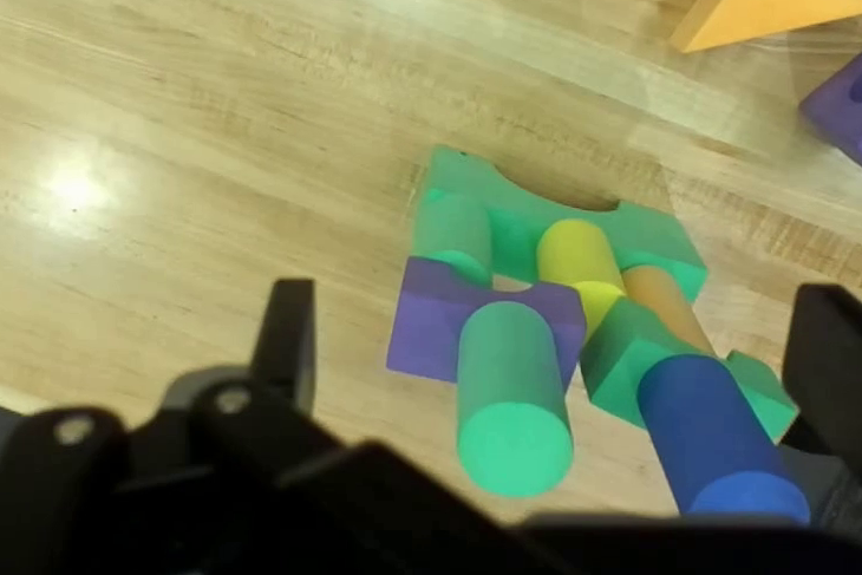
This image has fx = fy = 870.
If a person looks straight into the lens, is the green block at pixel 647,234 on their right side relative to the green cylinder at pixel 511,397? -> no
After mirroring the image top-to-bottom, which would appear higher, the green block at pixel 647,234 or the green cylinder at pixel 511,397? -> the green cylinder
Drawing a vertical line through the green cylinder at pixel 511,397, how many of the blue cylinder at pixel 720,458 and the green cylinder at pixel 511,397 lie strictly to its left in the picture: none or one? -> none
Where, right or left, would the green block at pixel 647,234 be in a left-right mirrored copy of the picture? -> left
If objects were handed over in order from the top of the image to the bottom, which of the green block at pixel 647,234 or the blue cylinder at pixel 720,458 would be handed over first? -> the green block
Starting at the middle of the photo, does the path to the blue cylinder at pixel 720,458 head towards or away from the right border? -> towards
